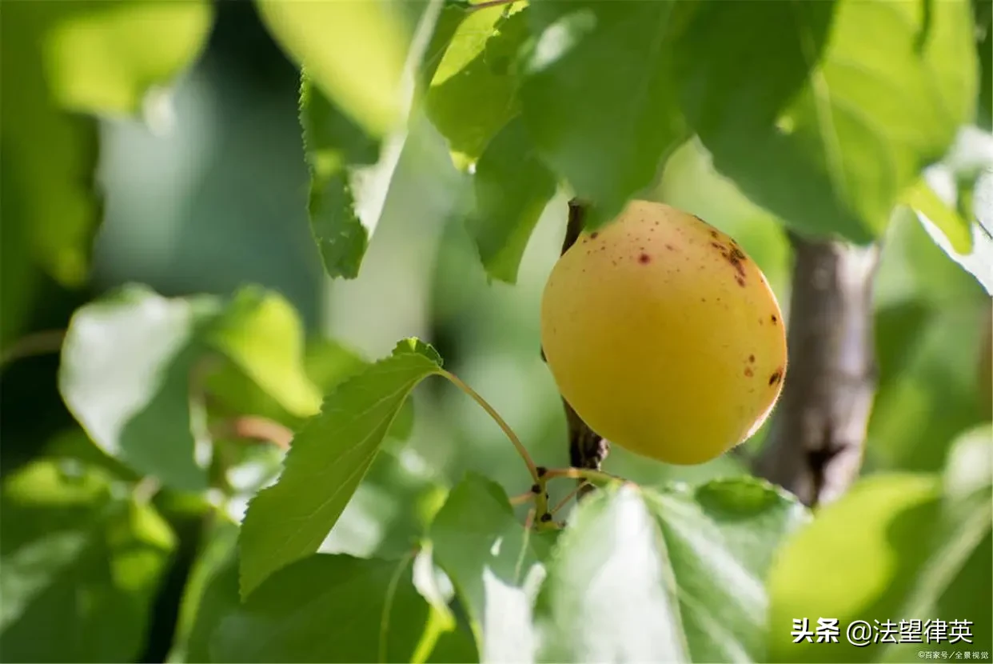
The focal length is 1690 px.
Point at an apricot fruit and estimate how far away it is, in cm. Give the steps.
Pixel: (664, 334)
Edge pixels: (591, 233), (739, 442)
Size in pixels = √((739 - 591)² + (442 - 233)²) = 256 px
Actual size ≈ 4.4 cm
Depth = focal length × actual size / size in pixels = 1690 × 4.4 / 256 = 29.0 cm
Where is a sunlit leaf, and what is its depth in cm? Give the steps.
Pixel: (329, 463)
Edge pixels: (241, 593), (418, 342)
Size in pixels = √((418 - 241)² + (593 - 342)²) = 307 px
Actual size ≈ 5.4 cm
Depth = focal length × actual size / size in pixels = 1690 × 5.4 / 307 = 29.7 cm
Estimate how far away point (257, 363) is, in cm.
42.4
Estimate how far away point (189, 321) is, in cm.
43.7
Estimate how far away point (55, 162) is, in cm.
20.8
